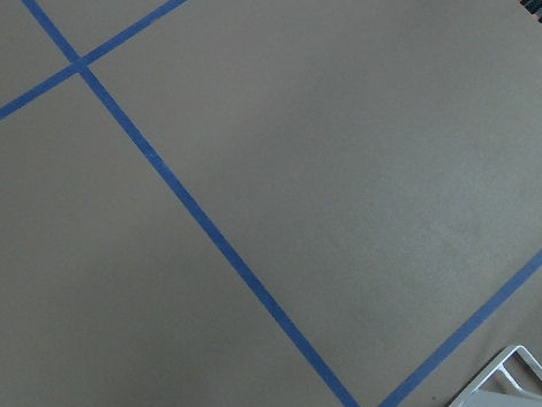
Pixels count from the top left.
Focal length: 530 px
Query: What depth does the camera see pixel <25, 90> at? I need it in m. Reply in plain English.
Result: Pixel <25, 90> lies at roughly 0.456 m from the camera.
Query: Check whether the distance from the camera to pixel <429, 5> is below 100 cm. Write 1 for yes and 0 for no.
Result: 1
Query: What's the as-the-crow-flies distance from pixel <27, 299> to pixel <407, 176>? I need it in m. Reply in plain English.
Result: Measured in 3D, the distance from pixel <27, 299> to pixel <407, 176> is 0.342 m.
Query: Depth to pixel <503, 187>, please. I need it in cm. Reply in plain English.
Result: The camera sees pixel <503, 187> at a depth of 50.5 cm.
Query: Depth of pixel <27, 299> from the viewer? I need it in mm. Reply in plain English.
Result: The camera is separated from pixel <27, 299> by 416 mm.
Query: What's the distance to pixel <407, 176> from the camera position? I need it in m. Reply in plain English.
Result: Measured from the camera, pixel <407, 176> is 0.493 m away.
